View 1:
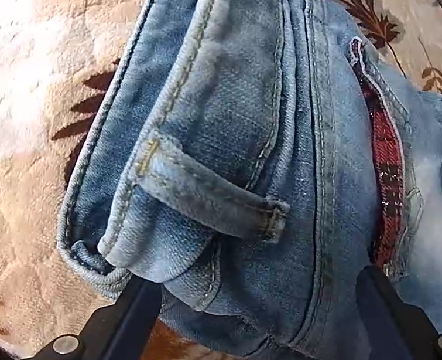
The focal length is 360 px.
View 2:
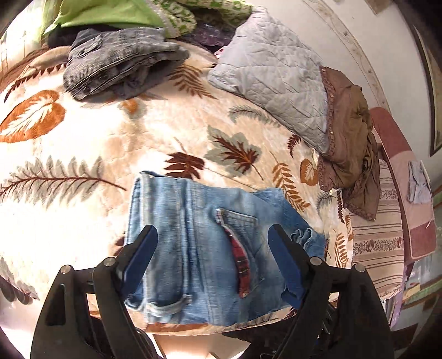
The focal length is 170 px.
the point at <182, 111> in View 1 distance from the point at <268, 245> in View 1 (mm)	53
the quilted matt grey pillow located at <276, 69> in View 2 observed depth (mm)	400
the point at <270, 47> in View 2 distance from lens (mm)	386
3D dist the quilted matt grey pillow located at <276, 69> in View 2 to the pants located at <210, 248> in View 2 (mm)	502
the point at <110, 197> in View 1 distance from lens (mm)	132
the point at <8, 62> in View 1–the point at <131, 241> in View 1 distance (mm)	93
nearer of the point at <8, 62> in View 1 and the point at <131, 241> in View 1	point at <131, 241> in View 1
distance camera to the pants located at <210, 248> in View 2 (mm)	173
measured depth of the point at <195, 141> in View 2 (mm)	299
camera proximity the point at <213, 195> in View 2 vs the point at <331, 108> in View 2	point at <213, 195> in View 2
